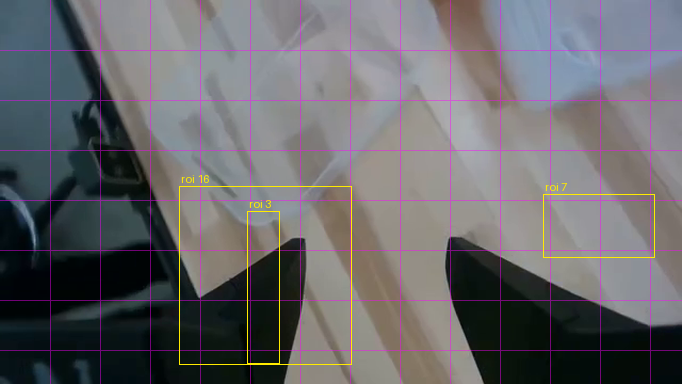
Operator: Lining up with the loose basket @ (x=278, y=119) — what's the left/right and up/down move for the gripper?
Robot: left by 73 millimeters, then up by 7 millimeters
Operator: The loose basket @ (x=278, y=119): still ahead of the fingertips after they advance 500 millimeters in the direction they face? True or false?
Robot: false
